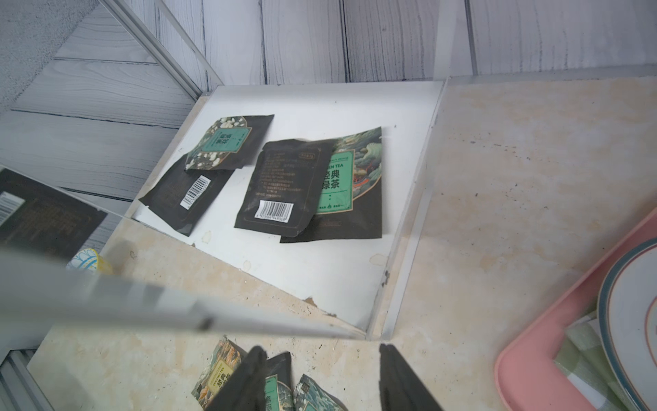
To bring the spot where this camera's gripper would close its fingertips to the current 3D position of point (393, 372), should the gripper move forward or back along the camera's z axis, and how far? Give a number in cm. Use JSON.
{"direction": "back", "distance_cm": 1.9}

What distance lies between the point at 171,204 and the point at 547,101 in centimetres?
49.7

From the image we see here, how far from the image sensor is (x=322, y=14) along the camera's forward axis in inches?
15.86

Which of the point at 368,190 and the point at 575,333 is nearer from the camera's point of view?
the point at 368,190

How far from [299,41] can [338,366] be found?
53.1cm

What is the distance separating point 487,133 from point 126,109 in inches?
31.14

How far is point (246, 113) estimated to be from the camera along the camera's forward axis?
10.61 inches

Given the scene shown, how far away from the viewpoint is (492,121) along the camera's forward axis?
1.104 feet

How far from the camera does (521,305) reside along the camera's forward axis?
242 mm

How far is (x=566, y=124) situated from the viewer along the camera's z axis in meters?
0.300

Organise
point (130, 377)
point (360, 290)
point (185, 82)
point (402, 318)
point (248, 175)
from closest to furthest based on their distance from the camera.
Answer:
point (360, 290) → point (248, 175) → point (402, 318) → point (130, 377) → point (185, 82)

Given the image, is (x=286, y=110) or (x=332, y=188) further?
(x=286, y=110)

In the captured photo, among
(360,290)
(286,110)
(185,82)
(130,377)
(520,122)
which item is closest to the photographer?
(360,290)

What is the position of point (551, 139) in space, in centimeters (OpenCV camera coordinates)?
(29.5, -9.6, 29.8)

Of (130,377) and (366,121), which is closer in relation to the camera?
(366,121)

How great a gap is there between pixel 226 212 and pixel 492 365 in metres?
0.298

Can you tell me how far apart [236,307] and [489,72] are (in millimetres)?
536

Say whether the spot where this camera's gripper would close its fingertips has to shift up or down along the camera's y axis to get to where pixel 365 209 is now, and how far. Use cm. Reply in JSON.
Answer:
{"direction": "up", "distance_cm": 5.6}

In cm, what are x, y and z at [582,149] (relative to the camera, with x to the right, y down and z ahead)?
(31.6, -7.9, 28.2)

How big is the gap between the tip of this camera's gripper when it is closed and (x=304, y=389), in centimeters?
23.4

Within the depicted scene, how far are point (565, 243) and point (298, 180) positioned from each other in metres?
0.295

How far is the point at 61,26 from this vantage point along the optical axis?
47.8 centimetres

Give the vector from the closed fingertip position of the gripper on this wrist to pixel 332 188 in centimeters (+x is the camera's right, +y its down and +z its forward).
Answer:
(0.6, -7.2, 8.3)

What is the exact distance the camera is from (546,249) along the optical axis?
25.4 cm

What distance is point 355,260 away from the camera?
0.508ft

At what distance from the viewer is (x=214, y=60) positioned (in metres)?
0.579

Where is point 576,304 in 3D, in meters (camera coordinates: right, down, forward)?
(0.249, 0.079, 0.226)
